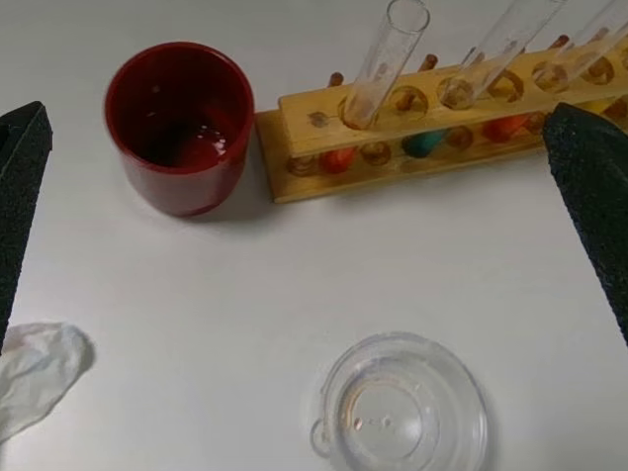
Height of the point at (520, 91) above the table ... 0.085 m
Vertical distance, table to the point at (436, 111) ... 0.089 m
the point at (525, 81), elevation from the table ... 0.087 m
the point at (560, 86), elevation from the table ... 0.087 m
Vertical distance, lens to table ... 0.406 m
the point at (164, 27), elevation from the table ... 0.000 m
